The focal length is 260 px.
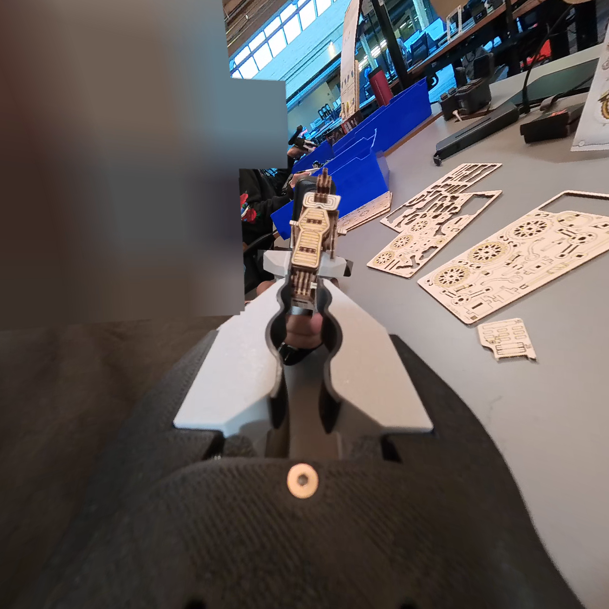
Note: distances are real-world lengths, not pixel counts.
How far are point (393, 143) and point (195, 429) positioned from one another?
40.30 inches

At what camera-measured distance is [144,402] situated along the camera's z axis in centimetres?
6.9

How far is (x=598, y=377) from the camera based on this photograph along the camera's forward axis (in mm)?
145

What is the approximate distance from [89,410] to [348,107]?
1471 mm

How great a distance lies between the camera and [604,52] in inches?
9.37

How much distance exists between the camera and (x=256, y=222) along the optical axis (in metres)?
1.207

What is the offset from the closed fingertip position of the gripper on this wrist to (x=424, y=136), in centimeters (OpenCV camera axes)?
(33.8, -46.1, 56.9)

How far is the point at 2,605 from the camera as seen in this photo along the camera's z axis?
0.409 ft

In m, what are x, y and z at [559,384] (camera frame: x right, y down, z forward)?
(0.153, 0.048, 0.153)

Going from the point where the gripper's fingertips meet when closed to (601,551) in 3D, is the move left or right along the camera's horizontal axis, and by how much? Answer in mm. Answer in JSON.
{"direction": "right", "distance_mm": 123}

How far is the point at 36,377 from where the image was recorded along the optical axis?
15.5 centimetres

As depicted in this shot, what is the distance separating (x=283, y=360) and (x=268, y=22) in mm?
7065

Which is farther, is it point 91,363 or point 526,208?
point 526,208

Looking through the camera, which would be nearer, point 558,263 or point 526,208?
point 558,263

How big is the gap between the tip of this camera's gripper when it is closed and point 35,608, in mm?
135

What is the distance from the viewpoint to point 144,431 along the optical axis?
6.2 centimetres

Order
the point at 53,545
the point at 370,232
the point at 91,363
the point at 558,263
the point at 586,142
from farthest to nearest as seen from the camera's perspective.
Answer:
the point at 370,232, the point at 586,142, the point at 558,263, the point at 91,363, the point at 53,545

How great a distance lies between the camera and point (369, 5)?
391.8cm

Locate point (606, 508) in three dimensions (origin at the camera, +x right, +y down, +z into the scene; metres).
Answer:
(0.133, 0.090, 0.112)

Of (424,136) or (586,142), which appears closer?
(586,142)

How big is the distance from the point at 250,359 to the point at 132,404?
0.491ft

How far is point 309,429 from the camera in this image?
0.236 meters

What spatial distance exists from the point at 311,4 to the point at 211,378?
7305mm

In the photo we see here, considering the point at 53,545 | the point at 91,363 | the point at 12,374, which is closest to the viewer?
the point at 53,545

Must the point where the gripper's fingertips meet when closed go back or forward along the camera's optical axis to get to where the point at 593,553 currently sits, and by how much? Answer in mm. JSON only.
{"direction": "back", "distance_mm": 46}

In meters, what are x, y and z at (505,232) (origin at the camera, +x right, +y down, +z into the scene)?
(0.209, -0.076, 0.267)

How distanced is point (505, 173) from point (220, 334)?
0.439 m
